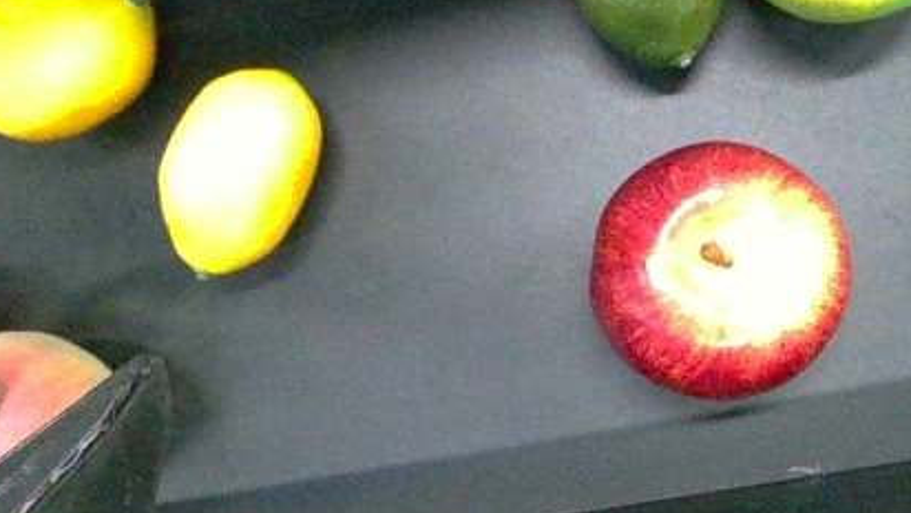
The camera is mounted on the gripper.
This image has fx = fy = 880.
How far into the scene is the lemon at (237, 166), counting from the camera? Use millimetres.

~327 millimetres

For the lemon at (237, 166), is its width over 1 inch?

Yes

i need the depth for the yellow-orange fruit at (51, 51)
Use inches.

~13.7 inches

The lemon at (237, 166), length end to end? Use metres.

~0.083 metres

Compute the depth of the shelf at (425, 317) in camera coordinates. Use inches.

~13.8 inches

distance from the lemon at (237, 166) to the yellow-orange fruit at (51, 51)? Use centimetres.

~9.5 centimetres

